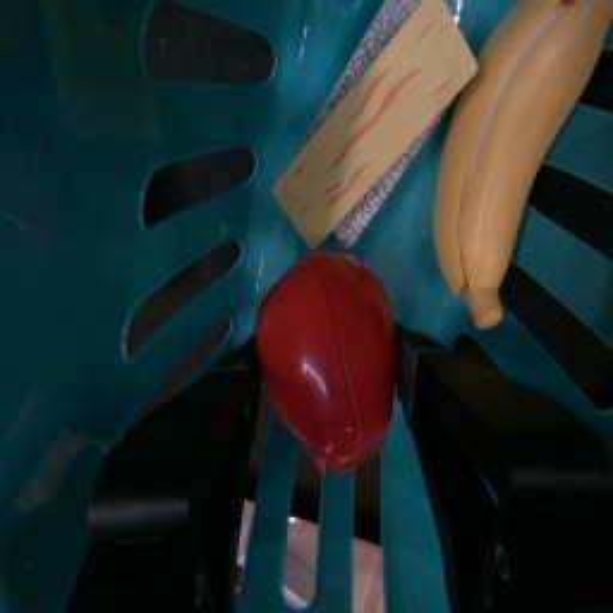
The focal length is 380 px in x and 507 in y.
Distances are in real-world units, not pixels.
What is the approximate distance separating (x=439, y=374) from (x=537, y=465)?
1.29 inches

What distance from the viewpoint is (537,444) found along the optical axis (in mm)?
74

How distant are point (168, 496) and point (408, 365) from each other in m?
0.080

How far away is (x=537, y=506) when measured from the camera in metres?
0.071

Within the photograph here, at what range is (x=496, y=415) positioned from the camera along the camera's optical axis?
0.083m

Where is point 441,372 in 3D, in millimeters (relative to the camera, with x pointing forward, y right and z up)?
(103, 37, -14)

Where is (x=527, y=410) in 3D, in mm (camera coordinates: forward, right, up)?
(83, 49, -18)

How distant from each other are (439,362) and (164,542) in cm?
7.8

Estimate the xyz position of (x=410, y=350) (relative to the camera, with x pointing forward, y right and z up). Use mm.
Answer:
(120, 33, -11)

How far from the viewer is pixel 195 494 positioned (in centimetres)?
7.3

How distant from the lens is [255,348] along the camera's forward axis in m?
0.129

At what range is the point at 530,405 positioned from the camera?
84 millimetres

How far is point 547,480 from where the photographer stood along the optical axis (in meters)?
0.071

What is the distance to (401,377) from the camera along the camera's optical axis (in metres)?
0.131

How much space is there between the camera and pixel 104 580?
0.067 metres
